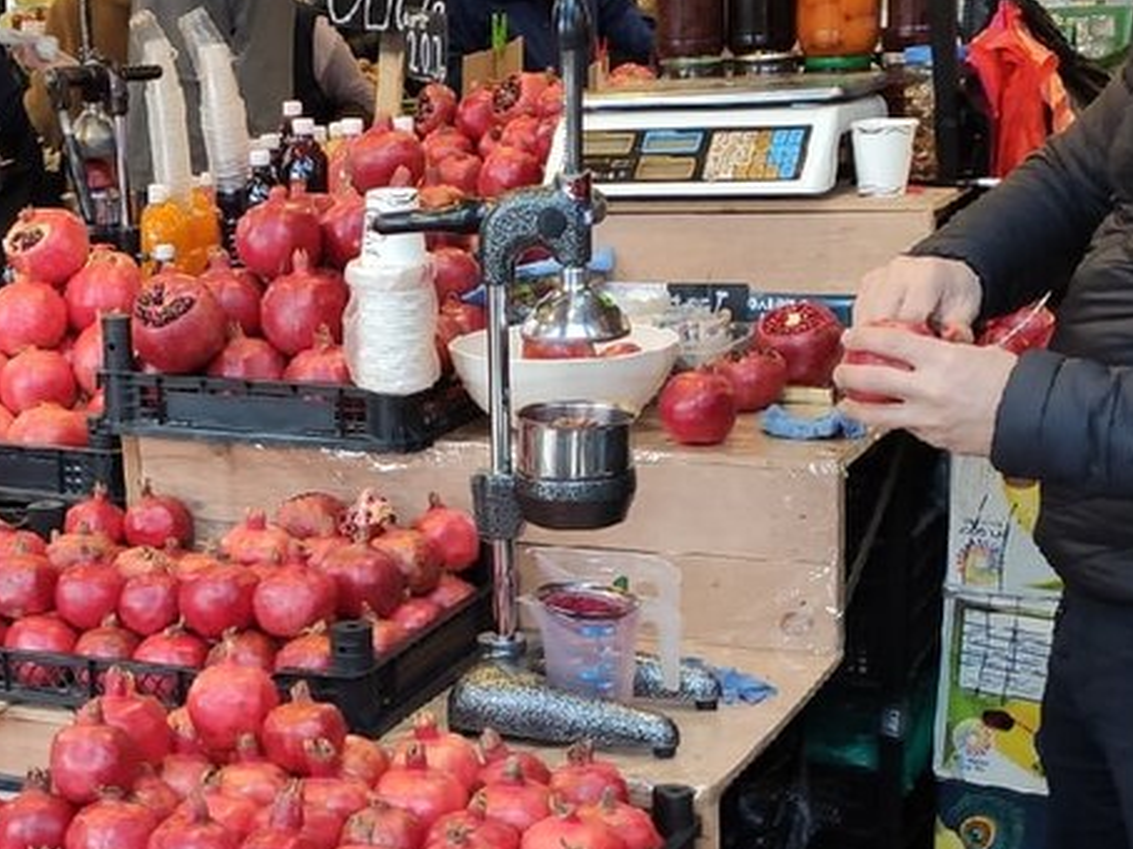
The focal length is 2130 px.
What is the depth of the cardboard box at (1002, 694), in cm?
345.3
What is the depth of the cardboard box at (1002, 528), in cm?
337.1
